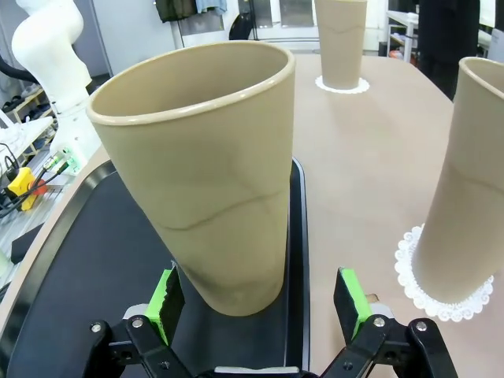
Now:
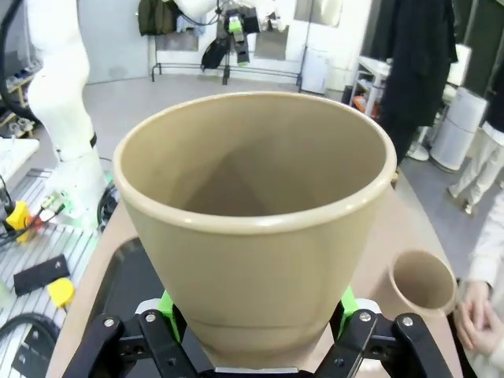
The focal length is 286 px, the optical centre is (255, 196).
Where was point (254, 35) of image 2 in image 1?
[278, 5]
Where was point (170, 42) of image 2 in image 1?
[194, 25]
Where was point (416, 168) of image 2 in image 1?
hidden
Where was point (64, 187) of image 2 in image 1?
[65, 142]
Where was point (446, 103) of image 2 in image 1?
[484, 48]
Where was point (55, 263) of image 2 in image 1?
hidden
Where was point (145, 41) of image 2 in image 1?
[168, 28]
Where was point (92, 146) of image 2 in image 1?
[89, 93]
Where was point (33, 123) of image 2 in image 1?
hidden
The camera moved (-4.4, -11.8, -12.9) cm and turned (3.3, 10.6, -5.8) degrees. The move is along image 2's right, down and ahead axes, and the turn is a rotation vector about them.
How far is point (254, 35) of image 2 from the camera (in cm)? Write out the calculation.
Match in image 1: (278, 5)
Lens distortion: too large to triangulate
Depth ~ 325.2 cm
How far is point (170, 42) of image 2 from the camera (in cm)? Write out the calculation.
Match in image 1: (194, 25)
Lens distortion: too large to triangulate
Depth ~ 337.3 cm
